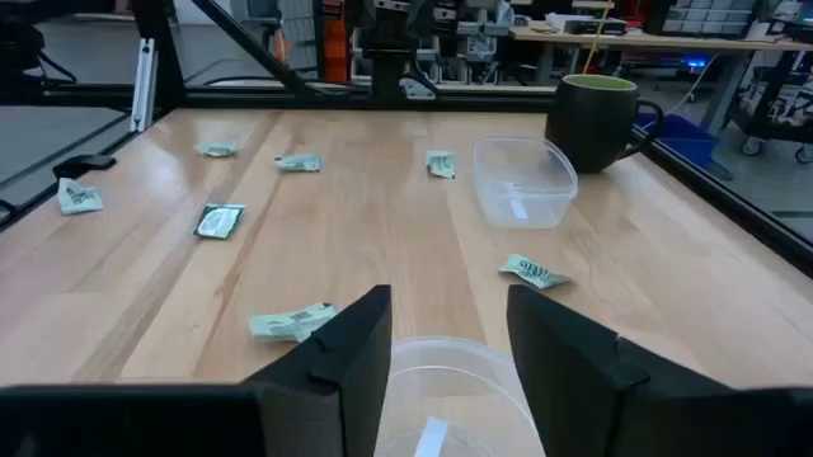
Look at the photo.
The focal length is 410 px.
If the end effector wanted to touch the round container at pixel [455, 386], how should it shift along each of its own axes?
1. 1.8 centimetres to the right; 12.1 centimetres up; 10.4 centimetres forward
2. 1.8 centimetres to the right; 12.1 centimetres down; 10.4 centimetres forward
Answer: 2.
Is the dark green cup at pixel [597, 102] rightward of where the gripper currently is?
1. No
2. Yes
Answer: 2.
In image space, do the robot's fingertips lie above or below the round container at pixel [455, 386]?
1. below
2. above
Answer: 2.
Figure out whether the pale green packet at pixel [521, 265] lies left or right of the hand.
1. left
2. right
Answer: 2.
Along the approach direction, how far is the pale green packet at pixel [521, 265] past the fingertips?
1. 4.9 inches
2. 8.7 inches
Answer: 2.
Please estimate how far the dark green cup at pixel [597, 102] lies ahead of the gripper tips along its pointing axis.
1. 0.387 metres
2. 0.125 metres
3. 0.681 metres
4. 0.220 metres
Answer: 1.
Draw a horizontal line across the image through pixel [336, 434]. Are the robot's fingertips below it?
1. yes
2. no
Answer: 2.
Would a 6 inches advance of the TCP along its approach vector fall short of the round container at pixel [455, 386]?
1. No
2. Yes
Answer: 1.
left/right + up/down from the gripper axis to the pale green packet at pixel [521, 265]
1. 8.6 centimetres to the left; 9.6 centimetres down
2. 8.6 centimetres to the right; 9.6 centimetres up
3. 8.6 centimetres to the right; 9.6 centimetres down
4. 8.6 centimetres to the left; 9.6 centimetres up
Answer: 3.
